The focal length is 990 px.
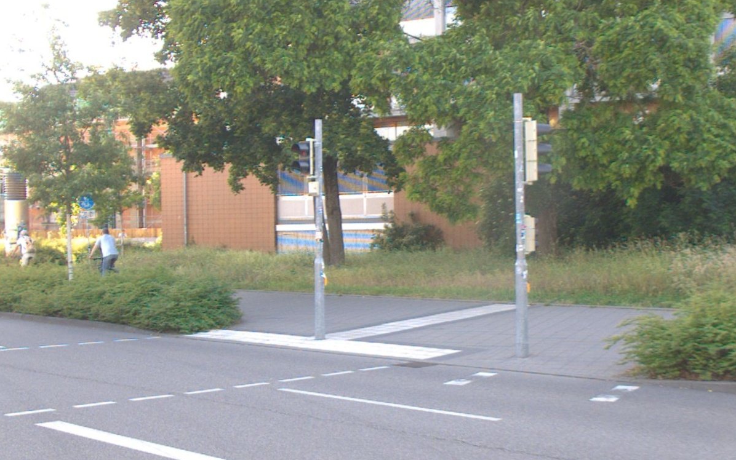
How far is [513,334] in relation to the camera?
1603 cm

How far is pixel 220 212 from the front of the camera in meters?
44.5

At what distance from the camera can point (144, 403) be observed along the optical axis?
10121 millimetres

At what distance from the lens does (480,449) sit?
776cm

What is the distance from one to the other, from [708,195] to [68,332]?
57.4 feet

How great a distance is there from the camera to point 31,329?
19.8 metres

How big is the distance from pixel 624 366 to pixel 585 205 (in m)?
23.3

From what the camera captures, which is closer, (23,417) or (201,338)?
(23,417)

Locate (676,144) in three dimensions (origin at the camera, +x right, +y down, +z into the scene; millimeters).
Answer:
(6965, -1855, 22523)

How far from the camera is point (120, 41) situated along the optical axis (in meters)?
28.6

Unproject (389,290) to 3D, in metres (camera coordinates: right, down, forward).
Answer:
(0.52, 1.39, 23.91)

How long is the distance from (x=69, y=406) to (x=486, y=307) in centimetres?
1149

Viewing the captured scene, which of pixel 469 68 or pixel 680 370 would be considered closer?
pixel 680 370

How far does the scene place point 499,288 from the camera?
22.1m

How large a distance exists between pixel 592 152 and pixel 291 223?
22.0 metres

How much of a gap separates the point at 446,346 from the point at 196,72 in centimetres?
994

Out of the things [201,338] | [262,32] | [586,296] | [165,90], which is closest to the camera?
[201,338]

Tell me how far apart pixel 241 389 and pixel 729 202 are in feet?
64.9

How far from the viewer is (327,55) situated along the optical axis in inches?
875

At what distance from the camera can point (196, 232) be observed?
148 ft

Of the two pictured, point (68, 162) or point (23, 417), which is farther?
point (68, 162)

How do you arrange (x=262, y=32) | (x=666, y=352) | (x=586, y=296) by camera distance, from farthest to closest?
(x=262, y=32) → (x=586, y=296) → (x=666, y=352)

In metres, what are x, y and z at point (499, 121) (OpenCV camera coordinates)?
(2.81, -2.22, 21.29)
